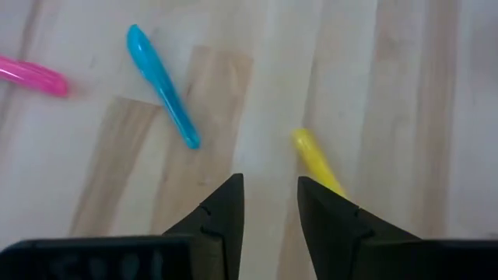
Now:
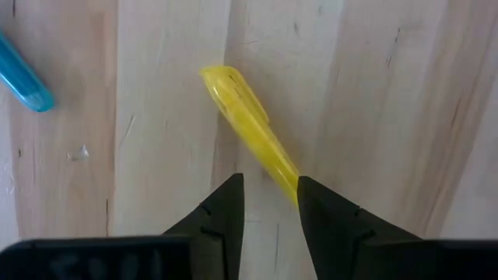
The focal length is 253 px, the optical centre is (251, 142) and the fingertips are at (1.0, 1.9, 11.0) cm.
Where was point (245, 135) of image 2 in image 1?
[316, 171]
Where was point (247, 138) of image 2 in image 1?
[317, 174]
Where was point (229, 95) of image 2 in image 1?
[309, 146]
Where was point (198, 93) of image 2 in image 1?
[286, 148]
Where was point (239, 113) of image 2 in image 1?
[312, 157]
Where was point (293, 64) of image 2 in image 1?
[340, 131]
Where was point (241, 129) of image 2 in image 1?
[314, 167]
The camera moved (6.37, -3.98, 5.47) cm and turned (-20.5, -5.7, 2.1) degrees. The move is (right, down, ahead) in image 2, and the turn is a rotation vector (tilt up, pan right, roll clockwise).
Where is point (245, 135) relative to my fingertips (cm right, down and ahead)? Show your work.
Same point in image 1: (316, 171)
Lens distortion: small
With the camera's turn undone = (316, 171) rotated by (20.5, 5.7, -2.1) degrees = (345, 75)
Shift in x = 345 - 245 = 100 px
Pixels from centre = 345 - 251 = 94 px
Depth = (focal length * move right - pixels from centre * move ahead) / shift = (253 * 6.37 - 94 * 5.47) / 100 = (1611.61 - 514.18) / 100 = 1097.43 / 100 = 11.0 cm
Right of the camera = (x - centre x) * depth / focal length = (245 - 251) * 11.0 / 253 = -0.3 cm
Down from the camera = (y - centre y) * depth / focal length = (135 - 142) * 11.0 / 253 = -0.3 cm
Offset = (right, down, depth) - fingertips = (-0.3, -0.3, 11.0) - (1.0, 1.9, 11.0) = (-1.3, -2.2, 0.0) cm
Would closing now pinch that exact spot? no
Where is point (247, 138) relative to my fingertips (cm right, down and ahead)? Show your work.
Same point in image 1: (317, 174)
Lens distortion: small
With the camera's turn undone = (317, 174) rotated by (20.5, 5.7, -2.1) degrees = (346, 79)
Shift in x = 346 - 247 = 99 px
Pixels from centre = 346 - 251 = 95 px
Depth = (focal length * move right - pixels from centre * move ahead) / shift = (253 * 6.37 - 95 * 5.47) / 99 = (1611.61 - 519.65) / 99 = 1091.96 / 99 = 11.0 cm
Right of the camera = (x - centre x) * depth / focal length = (247 - 251) * 11.0 / 253 = -0.2 cm
Down from the camera = (y - centre y) * depth / focal length = (138 - 142) * 11.0 / 253 = -0.2 cm
Offset = (right, down, depth) - fingertips = (-0.2, -0.2, 11.0) - (1.0, 1.9, 11.0) = (-1.2, -2.1, 0.0) cm
Would closing now pinch that exact spot? no
